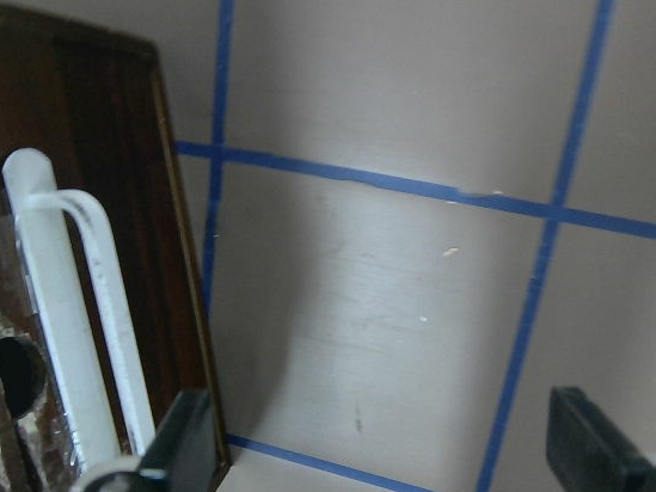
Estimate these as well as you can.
In the direction the fingers point, how far is the handle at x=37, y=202 ahead of the jaws?
A) 4 inches
B) 9 inches
Answer: A
How should I move, left or right, to get my gripper in line with the handle?
A) right
B) left
Answer: B
